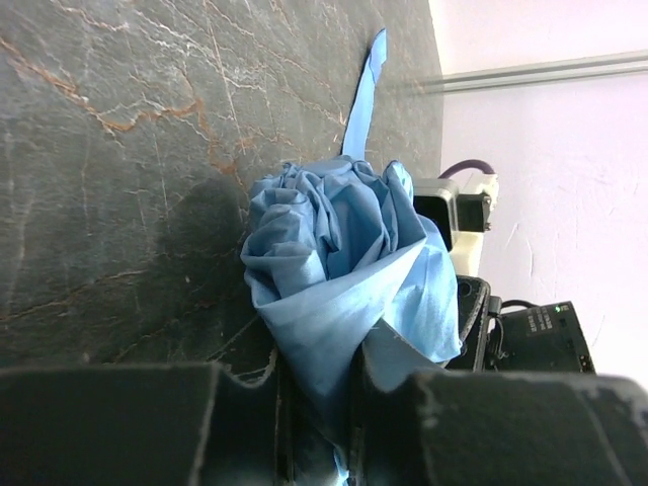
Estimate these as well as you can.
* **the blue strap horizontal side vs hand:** Right.
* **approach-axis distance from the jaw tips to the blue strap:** 17.3cm.
